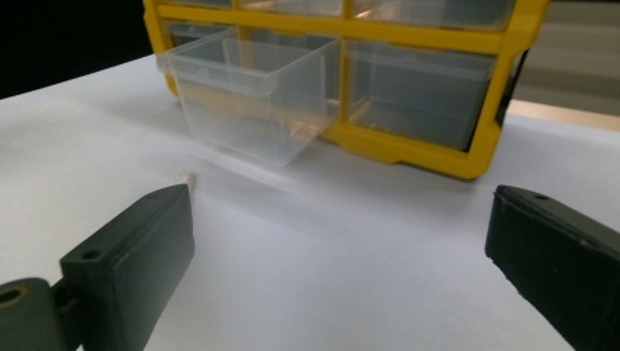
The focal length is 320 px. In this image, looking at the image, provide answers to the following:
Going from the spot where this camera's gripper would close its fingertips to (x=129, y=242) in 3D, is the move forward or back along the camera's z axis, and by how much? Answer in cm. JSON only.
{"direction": "back", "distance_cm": 4.8}

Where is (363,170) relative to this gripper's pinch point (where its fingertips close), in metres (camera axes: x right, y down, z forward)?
(0.041, -0.011, 0.184)

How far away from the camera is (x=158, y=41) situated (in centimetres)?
38.8

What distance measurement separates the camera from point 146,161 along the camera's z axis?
1.036 feet

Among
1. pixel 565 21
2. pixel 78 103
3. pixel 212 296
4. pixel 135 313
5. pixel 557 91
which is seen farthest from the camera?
pixel 557 91

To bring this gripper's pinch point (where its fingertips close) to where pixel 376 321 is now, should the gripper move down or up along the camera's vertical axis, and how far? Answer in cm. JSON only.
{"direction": "down", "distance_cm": 7.6}

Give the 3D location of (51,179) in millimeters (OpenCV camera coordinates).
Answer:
(-241, 4, 294)

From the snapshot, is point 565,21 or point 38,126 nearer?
point 38,126

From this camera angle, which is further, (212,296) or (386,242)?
(386,242)

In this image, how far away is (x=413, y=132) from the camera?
287 mm

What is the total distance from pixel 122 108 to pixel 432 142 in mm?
387

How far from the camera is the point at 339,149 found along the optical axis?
325 millimetres

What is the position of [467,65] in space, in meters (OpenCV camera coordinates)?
(0.114, -0.079, 0.228)

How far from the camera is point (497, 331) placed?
0.563 ft

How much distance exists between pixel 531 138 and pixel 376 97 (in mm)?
182

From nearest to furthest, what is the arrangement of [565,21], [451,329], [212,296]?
[451,329] → [212,296] → [565,21]

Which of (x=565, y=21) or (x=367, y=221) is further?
(x=565, y=21)

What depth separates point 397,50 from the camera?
25.0 centimetres

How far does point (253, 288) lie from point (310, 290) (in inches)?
1.39

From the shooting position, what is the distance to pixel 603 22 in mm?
1109

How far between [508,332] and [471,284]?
0.103 ft

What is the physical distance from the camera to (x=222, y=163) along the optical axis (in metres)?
0.31

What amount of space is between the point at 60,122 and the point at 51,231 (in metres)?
0.22

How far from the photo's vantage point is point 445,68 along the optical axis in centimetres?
23.6

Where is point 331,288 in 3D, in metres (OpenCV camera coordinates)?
(0.013, 0.070, 0.196)

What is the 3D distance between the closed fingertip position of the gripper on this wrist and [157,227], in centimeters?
6.0

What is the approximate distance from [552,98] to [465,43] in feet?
4.55
